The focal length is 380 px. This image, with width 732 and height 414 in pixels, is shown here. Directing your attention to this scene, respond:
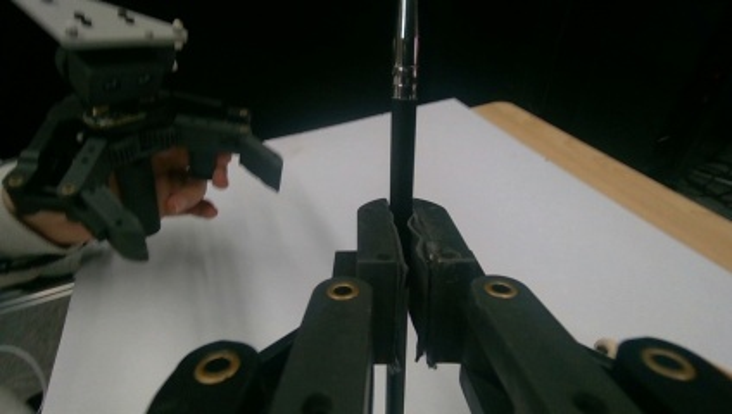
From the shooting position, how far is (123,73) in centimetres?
22.0

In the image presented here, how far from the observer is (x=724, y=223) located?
37.4 centimetres

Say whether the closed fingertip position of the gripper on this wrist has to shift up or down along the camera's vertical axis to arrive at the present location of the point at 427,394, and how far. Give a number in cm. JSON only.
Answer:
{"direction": "down", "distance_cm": 11.3}

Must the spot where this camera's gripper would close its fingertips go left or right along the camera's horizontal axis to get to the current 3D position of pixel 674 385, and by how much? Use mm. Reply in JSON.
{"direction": "right", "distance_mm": 31}

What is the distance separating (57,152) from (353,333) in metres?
0.231

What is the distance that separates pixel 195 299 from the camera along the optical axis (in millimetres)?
302

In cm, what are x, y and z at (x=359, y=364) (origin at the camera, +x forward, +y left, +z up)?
(5.3, 0.1, -2.2)

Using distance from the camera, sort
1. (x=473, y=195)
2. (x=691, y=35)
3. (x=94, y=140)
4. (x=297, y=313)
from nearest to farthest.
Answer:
(x=94, y=140) < (x=297, y=313) < (x=473, y=195) < (x=691, y=35)

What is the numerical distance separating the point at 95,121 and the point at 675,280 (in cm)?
43.2

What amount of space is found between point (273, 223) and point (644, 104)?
1448mm

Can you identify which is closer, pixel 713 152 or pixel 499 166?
pixel 499 166

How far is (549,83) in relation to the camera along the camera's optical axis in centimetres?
139.3

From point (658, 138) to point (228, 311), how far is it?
158.1cm

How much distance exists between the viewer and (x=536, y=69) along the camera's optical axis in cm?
131.8

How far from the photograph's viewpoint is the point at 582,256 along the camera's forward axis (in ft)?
1.071

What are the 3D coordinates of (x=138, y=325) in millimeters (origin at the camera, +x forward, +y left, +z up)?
(284, 173, -91)

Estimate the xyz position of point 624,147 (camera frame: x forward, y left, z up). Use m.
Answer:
(1.395, -0.969, 0.222)

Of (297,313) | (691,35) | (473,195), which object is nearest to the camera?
(297,313)

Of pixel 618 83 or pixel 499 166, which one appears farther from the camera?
pixel 618 83

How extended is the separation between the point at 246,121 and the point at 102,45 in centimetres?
9.0

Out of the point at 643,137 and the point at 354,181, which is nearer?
the point at 354,181

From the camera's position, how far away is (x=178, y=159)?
0.951 feet

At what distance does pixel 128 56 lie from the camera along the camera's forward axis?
22.2cm

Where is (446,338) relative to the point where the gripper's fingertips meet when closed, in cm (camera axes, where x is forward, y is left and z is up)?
(-3.4, -0.8, -2.1)

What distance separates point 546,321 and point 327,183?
37.0 centimetres

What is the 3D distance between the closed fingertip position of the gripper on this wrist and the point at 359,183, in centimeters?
30.9

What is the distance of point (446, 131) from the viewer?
0.506 metres
